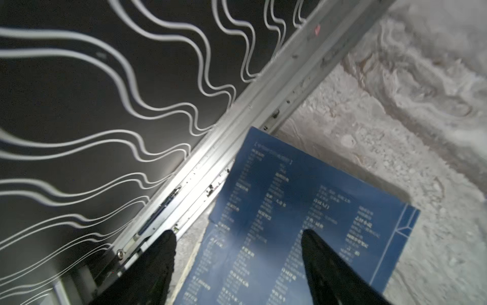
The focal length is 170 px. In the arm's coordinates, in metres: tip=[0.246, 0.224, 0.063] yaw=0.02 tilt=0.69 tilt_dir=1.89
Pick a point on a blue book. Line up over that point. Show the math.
Blue book: at (284, 193)
Spot straight below the gripper: (255, 224)
Error right in the picture ≈ 0.025 m
Error up in the picture ≈ 0.023 m
Picture right, in the arm's axes = (cos(yaw), sin(yaw)) = (cos(0.02), sin(0.02)) = (1.000, 0.020)
Picture up, in the arm's axes = (-sin(yaw), cos(yaw)) = (-0.020, 1.000)
Move = error right × picture right + error up × picture up = 0.025 × (1.000, 0.020) + 0.023 × (-0.020, 1.000) = (0.025, 0.024) m
New position = tip + move = (0.246, 0.224) + (0.025, 0.024) = (0.271, 0.248) m
Distance to move = √(0.025² + 0.024²) = 0.035 m
Lined up to begin with (within 0.02 m)? 0.035 ≥ 0.02, so no
